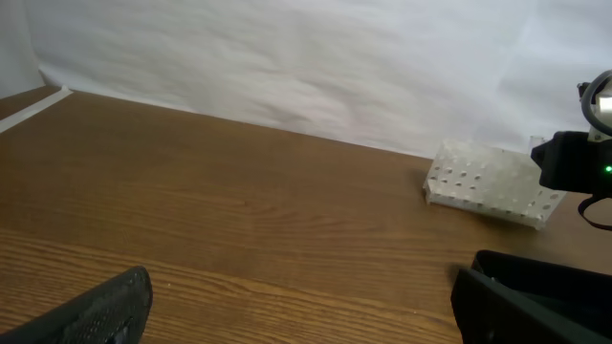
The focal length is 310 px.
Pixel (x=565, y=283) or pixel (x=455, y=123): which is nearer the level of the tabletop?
pixel (x=565, y=283)
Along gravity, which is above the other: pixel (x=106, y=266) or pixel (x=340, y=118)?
pixel (x=340, y=118)
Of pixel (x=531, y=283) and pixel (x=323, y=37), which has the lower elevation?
pixel (x=531, y=283)
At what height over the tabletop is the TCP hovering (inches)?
6.9 in
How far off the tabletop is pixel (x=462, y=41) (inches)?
8.8 in
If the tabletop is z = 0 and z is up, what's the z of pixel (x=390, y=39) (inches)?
8.1 in
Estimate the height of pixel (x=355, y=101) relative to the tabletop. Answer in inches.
3.4 in
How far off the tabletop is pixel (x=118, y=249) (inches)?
0.0 in
